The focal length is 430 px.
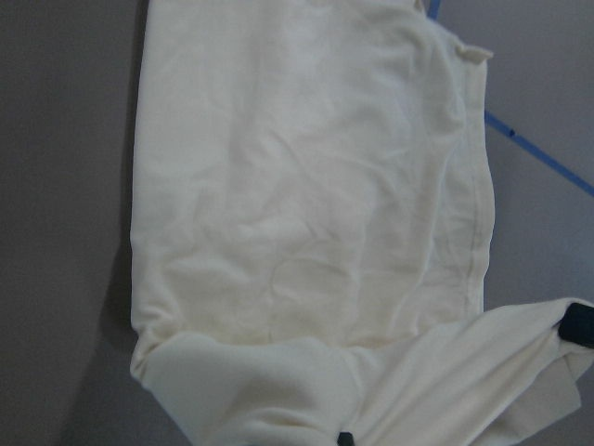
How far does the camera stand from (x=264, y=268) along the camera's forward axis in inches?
11.09

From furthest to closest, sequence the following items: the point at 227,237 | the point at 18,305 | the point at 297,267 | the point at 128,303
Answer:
1. the point at 297,267
2. the point at 227,237
3. the point at 128,303
4. the point at 18,305

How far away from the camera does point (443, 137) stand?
14.12 inches

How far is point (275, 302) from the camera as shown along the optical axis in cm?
28.6

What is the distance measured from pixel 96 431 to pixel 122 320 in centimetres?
6.2

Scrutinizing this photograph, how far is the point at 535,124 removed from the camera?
42.9 centimetres

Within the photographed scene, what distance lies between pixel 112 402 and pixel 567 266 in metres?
0.450

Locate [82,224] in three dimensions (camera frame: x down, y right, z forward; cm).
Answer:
(-0.1, -11.7, 23.5)

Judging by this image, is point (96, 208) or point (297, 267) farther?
point (297, 267)

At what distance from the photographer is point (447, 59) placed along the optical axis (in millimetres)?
364

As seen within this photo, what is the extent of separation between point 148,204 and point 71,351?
89mm

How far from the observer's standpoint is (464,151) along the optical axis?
1.219 ft

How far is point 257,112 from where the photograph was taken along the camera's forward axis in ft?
0.916

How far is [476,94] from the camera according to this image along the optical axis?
38.1cm

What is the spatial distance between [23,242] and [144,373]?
0.092 m

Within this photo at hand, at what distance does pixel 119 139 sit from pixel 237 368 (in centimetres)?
14.4

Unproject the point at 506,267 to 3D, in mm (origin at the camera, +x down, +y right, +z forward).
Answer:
(39, 198, 409)

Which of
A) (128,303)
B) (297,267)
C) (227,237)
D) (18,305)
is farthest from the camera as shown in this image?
(297,267)

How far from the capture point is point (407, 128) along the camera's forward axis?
340 millimetres

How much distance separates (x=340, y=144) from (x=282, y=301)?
0.118 metres

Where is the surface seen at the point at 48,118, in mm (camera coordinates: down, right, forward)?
(-57, -131, 228)

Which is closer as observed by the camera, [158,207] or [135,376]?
[135,376]

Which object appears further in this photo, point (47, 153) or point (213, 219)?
point (213, 219)
